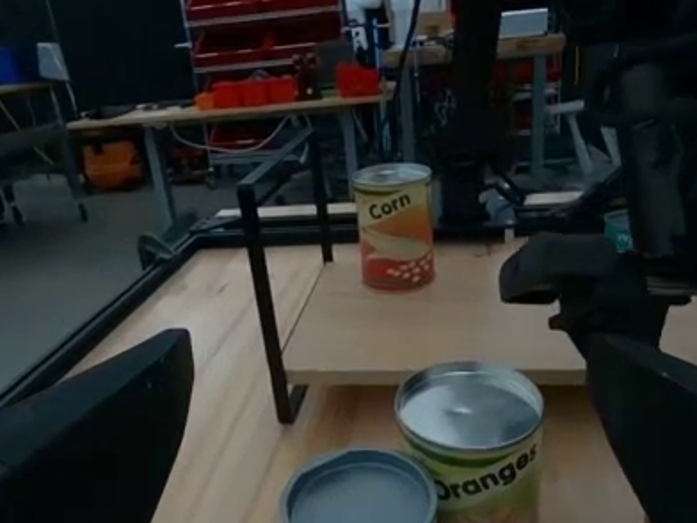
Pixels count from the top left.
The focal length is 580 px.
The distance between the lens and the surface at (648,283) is 242 millimetres.
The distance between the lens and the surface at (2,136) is 3529 millimetres.
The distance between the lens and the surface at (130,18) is 3907 millimetres.
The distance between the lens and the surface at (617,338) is 104 millimetres.
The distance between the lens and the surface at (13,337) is 2563 millimetres.
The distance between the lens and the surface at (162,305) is 644 millimetres.
